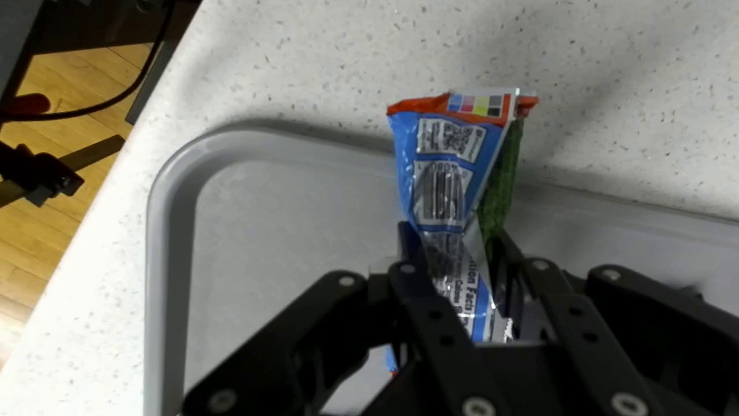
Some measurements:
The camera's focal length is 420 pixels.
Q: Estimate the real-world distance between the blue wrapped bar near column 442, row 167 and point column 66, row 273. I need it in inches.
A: 9.2 inches
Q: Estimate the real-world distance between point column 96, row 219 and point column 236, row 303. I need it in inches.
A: 3.6 inches
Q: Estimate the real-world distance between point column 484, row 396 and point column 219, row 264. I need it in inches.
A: 8.2 inches
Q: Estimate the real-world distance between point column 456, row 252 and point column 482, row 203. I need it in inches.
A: 0.8 inches
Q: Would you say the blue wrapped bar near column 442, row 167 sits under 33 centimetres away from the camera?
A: yes
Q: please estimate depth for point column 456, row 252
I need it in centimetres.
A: 15.1 centimetres
